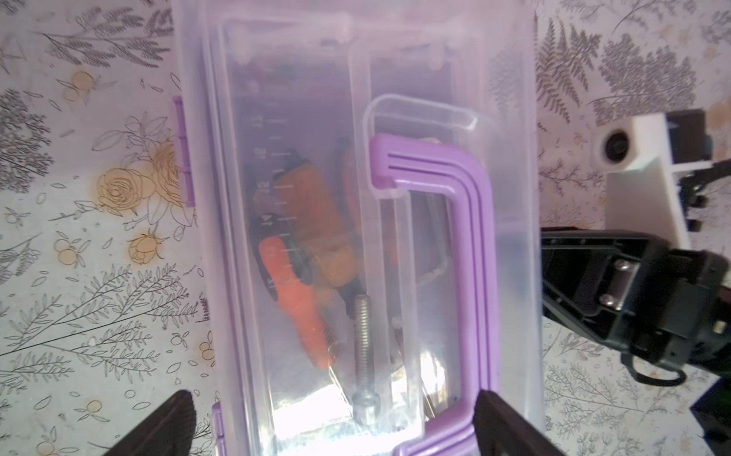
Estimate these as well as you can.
Between the point at (550,138) and the point at (643,267), the lens is nearest to the point at (643,267).
Weighing the point at (646,48) against the point at (182,414) for camera distance, the nearer is the point at (182,414).
Of the point at (677,424) and the point at (61,377), the one with the larger depth is the point at (677,424).
The distance between the camera and the point at (88,255) comes out to 177 mm.
Measured in 3D, the distance from the point at (61,377) to the point at (677,424) is 634 mm.
